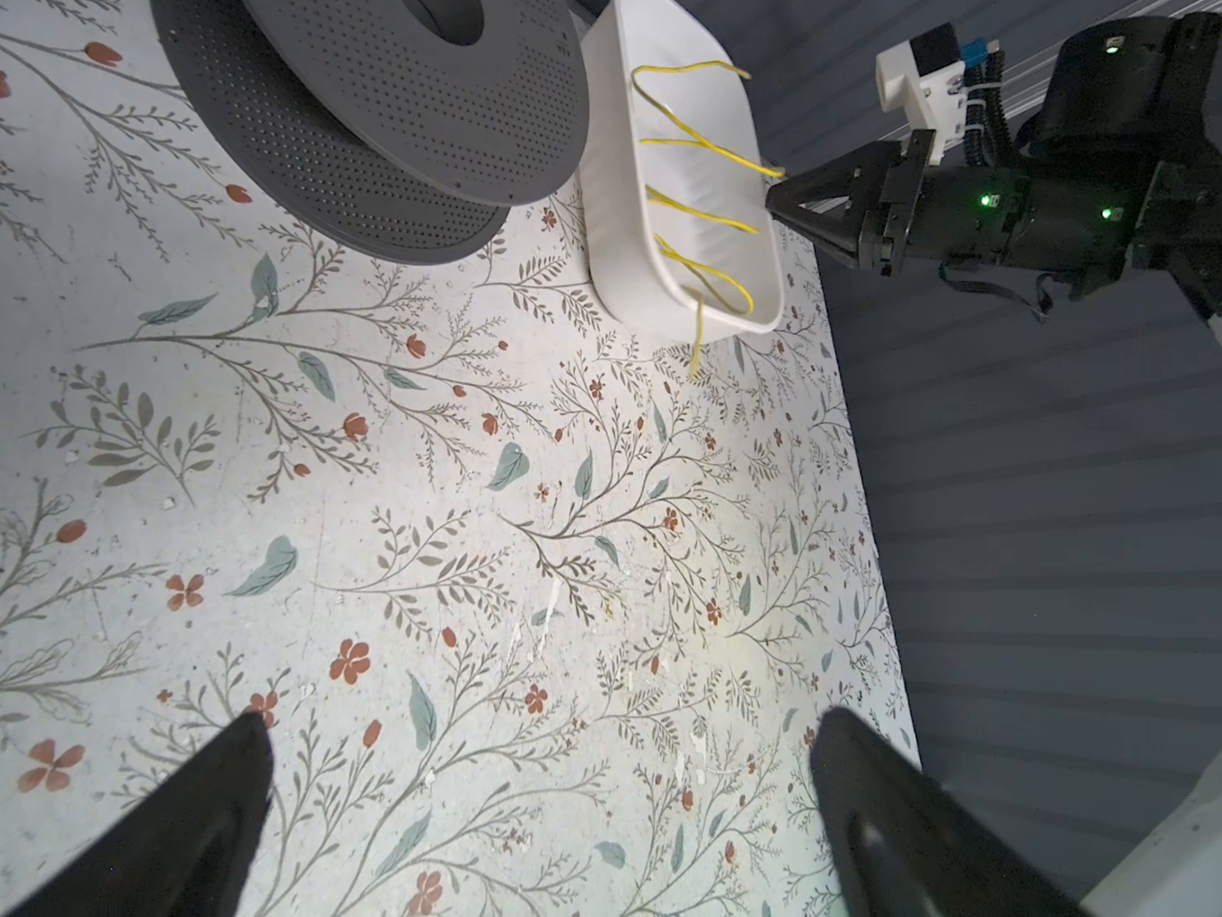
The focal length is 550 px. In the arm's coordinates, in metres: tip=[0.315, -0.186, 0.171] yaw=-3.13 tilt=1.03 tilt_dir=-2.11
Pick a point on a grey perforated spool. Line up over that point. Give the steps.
Grey perforated spool: pixel (308, 162)
Where the gripper would land: (256, 691)
Offset right in the image: about -0.015 m, ignoring height (the point only appears right of the landing spot because of the viewpoint)
Offset up in the image: about 0.215 m
Image right, in the arm's axes = (cos(yaw), sin(yaw)) = (cos(-3.13), sin(-3.13)) = (-1.000, -0.012)
Image up, in the arm's axes = (-sin(yaw), cos(yaw)) = (0.012, -1.000)
Move = offset right * image right + offset up * image up = -0.015 * (-1.000, -0.012) + 0.215 * (0.012, -1.000) = (0.018, -0.215) m
Target = tip + move = (0.315, -0.186) + (0.018, -0.215) = (0.333, -0.401) m
Length of the move = sqrt(0.018^2 + (-0.215)^2) = 0.216 m
Lined up before the move (within 0.02 m)? 0.216 >= 0.02, so no
